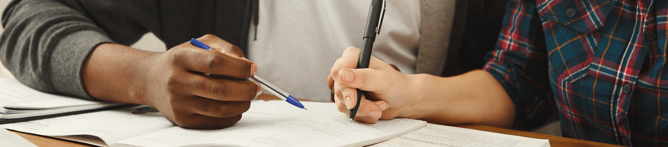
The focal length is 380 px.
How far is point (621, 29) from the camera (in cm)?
44.1
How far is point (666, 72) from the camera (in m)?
0.405
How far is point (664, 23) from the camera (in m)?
0.404
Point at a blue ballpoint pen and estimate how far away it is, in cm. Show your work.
Pixel: (260, 81)
Edges: (190, 39), (306, 109)
Size in pixels = √((306 - 190)² + (109 - 39)²) = 135 px
Real size ≈ 13.5 cm
Distance from the camera = focal length · real size / size in pixels = 380 · 13.5 / 135 = 38.0 cm
